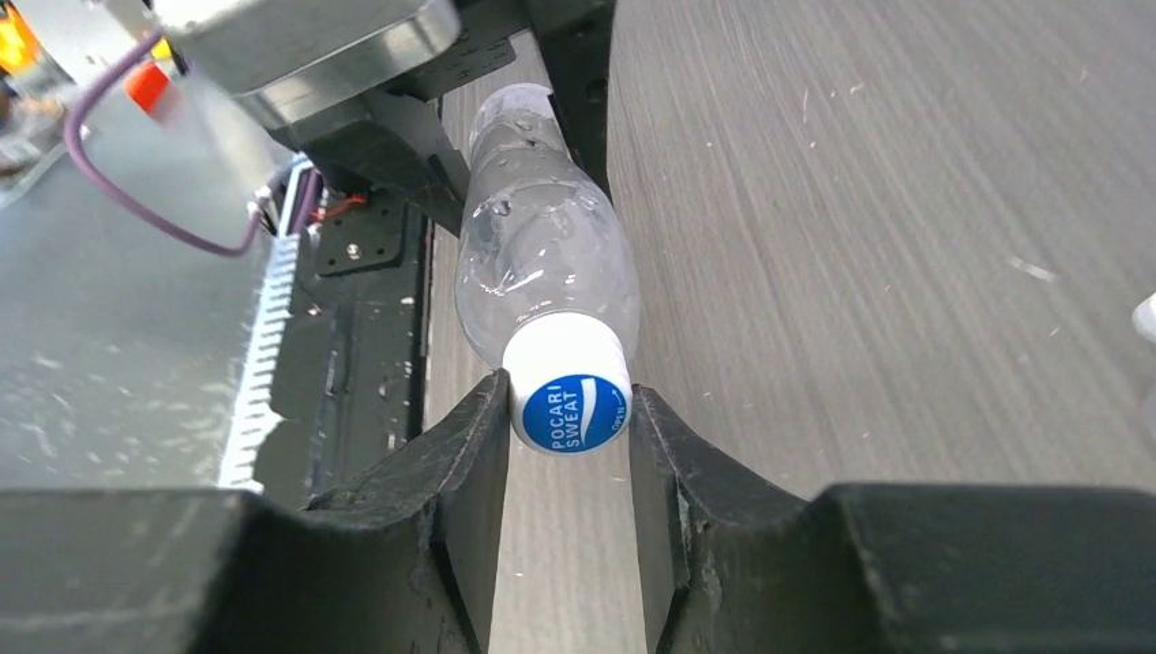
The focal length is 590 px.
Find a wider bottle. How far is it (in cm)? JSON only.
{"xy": [547, 299], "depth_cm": 15.7}
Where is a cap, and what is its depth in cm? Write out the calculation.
Pixel: (563, 361)
Edge pixels: (557, 312), (578, 452)
Span in the image = sqrt((578 - 557)^2 + (452 - 312)^2) = 142 px
True span ≈ 3.5 cm
Distance from the camera = focal length * true span / span in the image = 590 * 3.5 / 142 = 14.5 cm
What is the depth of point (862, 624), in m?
0.03
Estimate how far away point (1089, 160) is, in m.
0.37
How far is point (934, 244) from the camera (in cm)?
36.0
